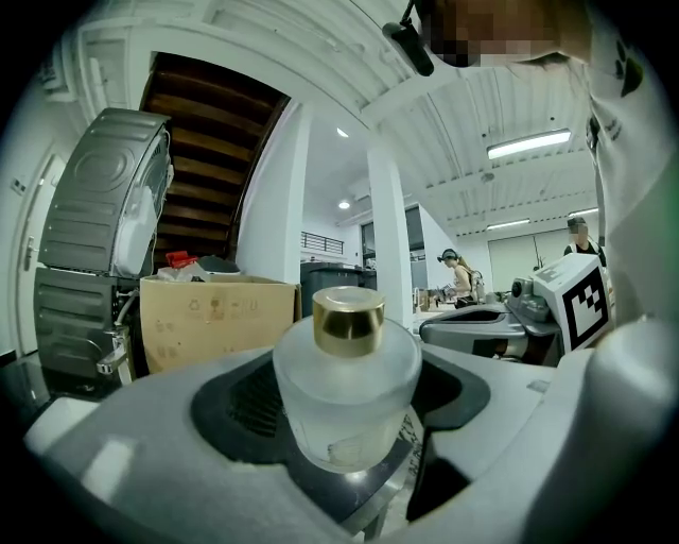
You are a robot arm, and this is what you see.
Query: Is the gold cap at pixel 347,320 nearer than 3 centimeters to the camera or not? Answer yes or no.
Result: No.
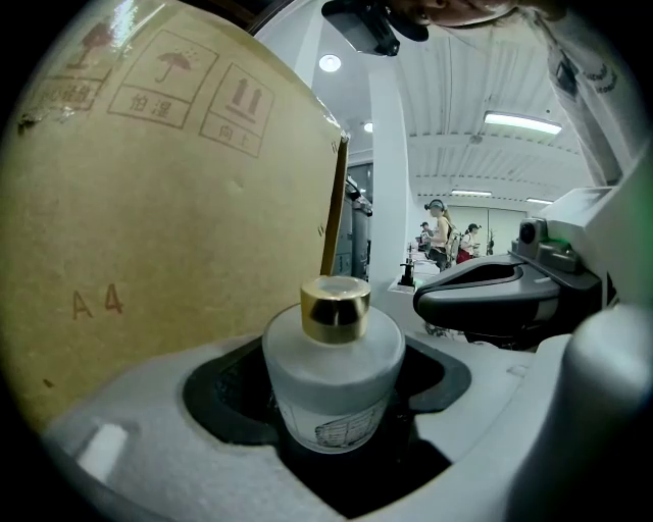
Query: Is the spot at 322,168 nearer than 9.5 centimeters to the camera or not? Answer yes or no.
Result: No.
